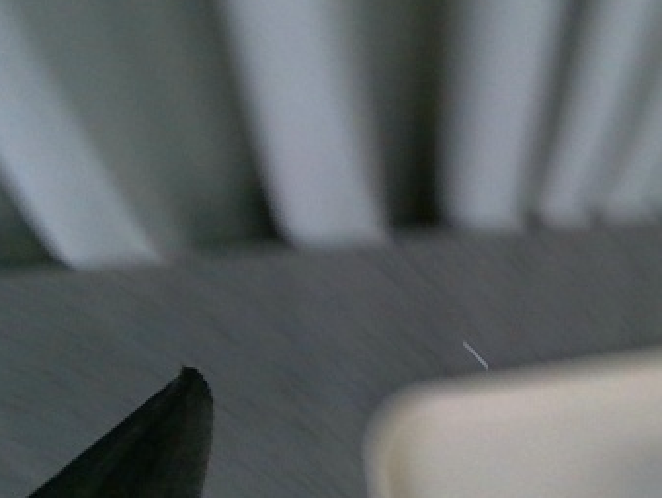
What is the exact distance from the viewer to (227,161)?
43.3 centimetres

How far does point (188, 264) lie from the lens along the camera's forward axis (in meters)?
0.467

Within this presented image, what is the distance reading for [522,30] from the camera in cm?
32.0

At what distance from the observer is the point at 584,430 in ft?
1.224

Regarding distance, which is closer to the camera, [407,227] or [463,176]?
[463,176]

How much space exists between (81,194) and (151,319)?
8.1 centimetres

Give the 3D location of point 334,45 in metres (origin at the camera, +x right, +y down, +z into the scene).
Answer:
(0.002, -0.085, 0.326)

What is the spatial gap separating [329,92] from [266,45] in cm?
3.5

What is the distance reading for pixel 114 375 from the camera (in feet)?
1.380

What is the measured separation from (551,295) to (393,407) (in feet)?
0.367

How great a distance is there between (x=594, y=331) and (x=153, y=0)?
0.901 feet

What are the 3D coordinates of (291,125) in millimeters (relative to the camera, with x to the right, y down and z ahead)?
(-18, -58, 372)

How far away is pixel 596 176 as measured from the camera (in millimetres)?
401

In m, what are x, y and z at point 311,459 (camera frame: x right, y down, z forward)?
(-0.009, 0.101, 0.379)

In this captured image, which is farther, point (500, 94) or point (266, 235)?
point (266, 235)

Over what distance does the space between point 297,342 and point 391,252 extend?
0.262 feet

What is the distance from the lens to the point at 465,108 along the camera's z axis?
0.379 m

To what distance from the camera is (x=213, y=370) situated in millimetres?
418

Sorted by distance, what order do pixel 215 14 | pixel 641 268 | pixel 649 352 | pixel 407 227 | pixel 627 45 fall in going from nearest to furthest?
pixel 627 45 → pixel 215 14 → pixel 649 352 → pixel 641 268 → pixel 407 227

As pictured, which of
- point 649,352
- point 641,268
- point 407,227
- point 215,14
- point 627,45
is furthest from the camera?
point 407,227

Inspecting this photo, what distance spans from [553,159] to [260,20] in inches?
6.66

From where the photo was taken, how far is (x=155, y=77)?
1.236 ft
